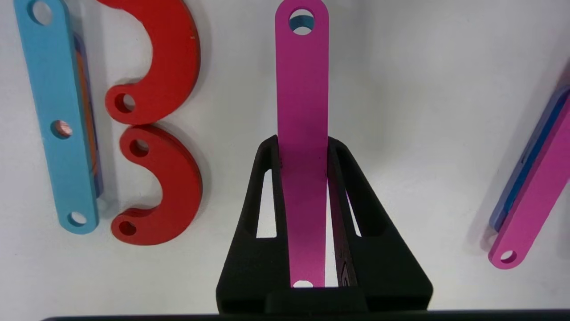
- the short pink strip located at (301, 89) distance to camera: 10.7 centimeters.
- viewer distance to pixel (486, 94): 14.7 centimeters.
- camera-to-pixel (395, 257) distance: 7.3 centimeters.
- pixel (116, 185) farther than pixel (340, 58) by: 2.2 centimeters.
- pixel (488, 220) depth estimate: 17.4 centimeters.
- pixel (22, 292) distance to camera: 18.7 centimeters.
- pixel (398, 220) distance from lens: 17.3 centimeters.
